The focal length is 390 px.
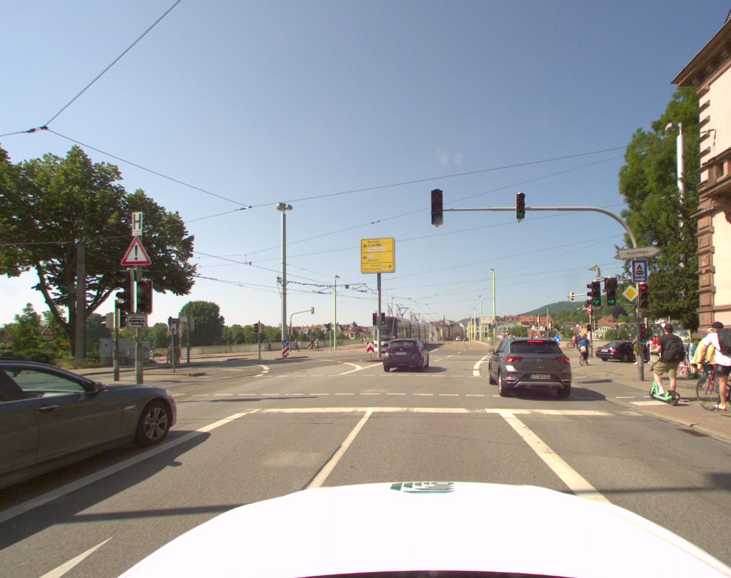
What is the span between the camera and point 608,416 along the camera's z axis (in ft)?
21.9

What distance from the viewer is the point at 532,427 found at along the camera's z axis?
6000 millimetres

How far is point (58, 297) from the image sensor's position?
2935cm

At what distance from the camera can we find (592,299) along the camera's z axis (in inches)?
474

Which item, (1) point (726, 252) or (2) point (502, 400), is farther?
(1) point (726, 252)

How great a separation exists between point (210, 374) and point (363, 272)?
38.5 feet

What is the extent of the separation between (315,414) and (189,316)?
23983mm

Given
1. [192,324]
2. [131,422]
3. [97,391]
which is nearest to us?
[97,391]

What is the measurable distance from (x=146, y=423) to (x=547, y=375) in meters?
7.98

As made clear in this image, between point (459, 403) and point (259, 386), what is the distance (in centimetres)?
722

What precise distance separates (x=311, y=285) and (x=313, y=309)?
18.3 meters

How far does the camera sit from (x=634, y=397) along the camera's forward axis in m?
8.70

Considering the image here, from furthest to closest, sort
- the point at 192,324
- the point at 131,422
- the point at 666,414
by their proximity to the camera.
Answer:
the point at 192,324 > the point at 666,414 > the point at 131,422

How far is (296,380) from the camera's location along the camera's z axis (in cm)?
1423

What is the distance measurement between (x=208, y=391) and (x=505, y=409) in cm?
904

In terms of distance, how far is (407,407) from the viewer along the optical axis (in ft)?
26.7

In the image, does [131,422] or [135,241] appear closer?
[131,422]

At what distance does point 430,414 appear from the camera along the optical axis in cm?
731

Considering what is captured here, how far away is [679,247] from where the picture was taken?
16.1 meters

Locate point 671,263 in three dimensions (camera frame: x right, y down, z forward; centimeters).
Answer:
(1444, -125, 1683)

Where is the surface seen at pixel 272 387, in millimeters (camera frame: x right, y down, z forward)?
(-2870, 3111, 12449)

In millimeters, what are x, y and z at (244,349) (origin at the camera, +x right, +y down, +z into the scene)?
(-16230, 8409, 55373)

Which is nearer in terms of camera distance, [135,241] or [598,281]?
[135,241]
